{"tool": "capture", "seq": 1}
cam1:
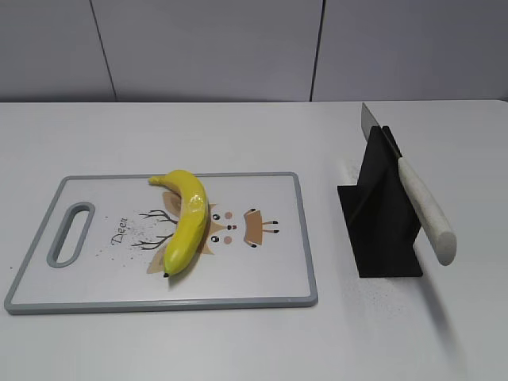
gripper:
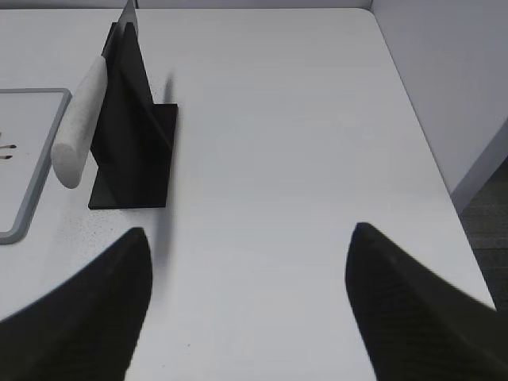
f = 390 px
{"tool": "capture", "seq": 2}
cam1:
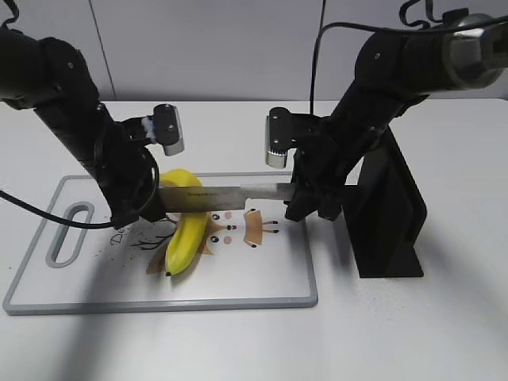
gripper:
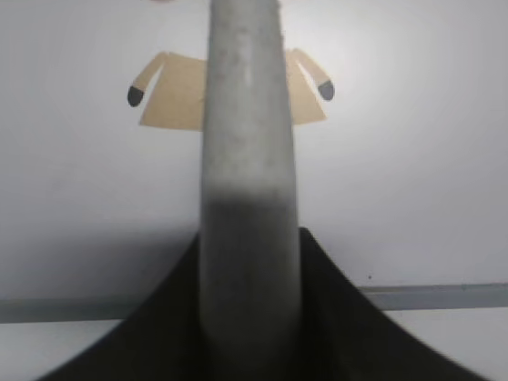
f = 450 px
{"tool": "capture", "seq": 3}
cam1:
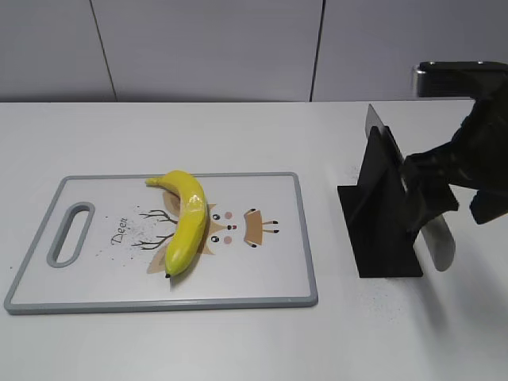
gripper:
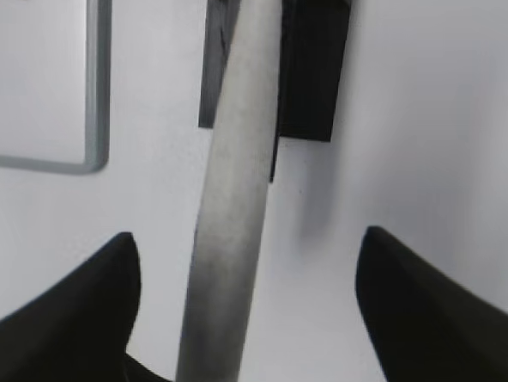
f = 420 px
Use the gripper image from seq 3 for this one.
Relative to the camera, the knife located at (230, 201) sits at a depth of 107 mm.
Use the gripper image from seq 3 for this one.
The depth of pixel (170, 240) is 271 mm.
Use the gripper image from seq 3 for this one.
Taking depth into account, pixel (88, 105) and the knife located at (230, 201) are 174 mm apart.
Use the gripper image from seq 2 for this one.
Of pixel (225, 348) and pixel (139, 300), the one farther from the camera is pixel (139, 300).
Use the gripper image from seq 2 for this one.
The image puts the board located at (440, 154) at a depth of 144 mm.
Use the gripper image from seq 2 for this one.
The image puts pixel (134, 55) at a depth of 145 mm.
